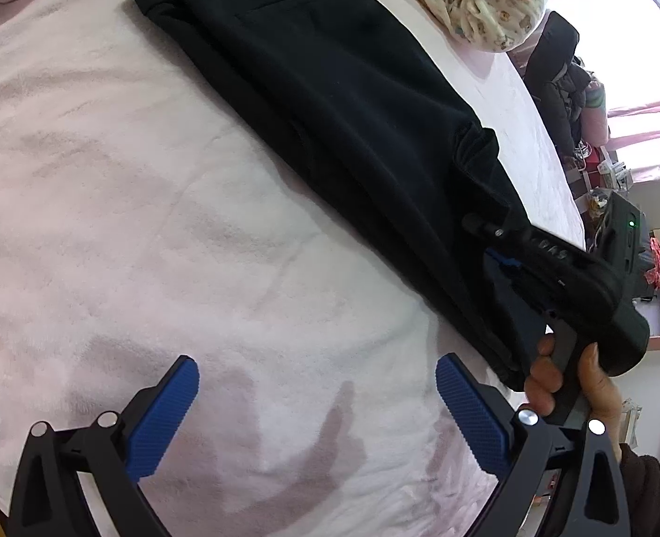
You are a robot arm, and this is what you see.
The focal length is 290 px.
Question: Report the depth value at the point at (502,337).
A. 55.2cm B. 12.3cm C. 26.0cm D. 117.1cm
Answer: C. 26.0cm

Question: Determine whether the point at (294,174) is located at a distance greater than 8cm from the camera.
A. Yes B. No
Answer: A. Yes

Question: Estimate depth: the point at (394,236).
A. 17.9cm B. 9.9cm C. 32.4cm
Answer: A. 17.9cm

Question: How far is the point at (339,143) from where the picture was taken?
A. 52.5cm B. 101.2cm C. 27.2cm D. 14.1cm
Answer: D. 14.1cm

